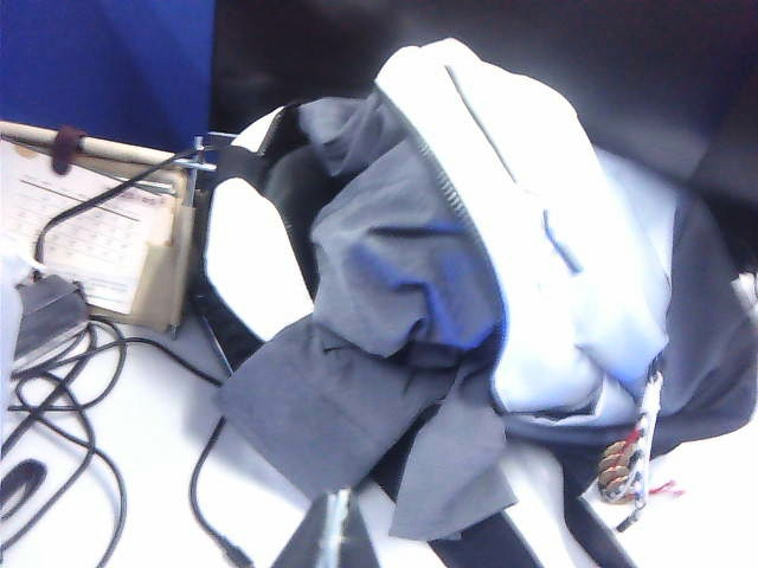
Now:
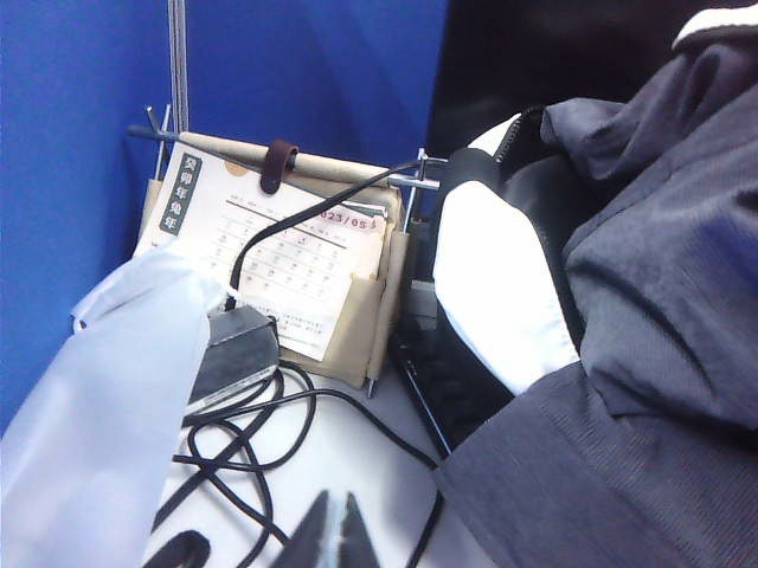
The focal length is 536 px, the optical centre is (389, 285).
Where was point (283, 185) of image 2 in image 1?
[74, 167]
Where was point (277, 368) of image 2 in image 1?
[89, 323]
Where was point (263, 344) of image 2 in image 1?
[72, 308]
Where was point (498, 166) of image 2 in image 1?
[261, 159]
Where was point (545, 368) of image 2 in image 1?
[285, 322]
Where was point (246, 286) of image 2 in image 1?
[51, 256]
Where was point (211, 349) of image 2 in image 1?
[26, 318]
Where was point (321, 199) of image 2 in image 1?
[111, 180]
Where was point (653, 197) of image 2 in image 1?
[345, 210]
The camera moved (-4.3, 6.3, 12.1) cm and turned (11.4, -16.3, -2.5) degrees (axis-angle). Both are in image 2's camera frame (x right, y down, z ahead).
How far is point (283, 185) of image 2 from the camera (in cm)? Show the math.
In image 1: (74, 167)
Lens distortion: small
Corrected for the turn = (74, 167) rotated by (-11.4, 16.3, 2.5) degrees = (261, 274)
Disparity in y = 274 - 185 = 89 px
Pixels from centre = 274 - 285 = -11 px
Depth = (focal length × move down - pixels from centre × move ahead) / disparity = (536 × 6.3 - (-11) × 12.1) / 89 = (3376.8 - (-133.1)) / 89 = 3509.9 / 89 = 39.4 cm
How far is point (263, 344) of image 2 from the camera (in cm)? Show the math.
In image 1: (72, 308)
Lens distortion: small
Corrected for the turn = (72, 308) rotated by (-11.4, 16.3, 2.5) degrees = (245, 399)
Disparity in y = 399 - 344 = 55 px
Pixels from centre = 399 - 285 = 114 px
Depth = (focal length × move down - pixels from centre × move ahead) / disparity = (536 × 6.3 - 114 × 12.1) / 55 = (3376.8 - 1379.4) / 55 = 1997.4 / 55 = 36.3 cm
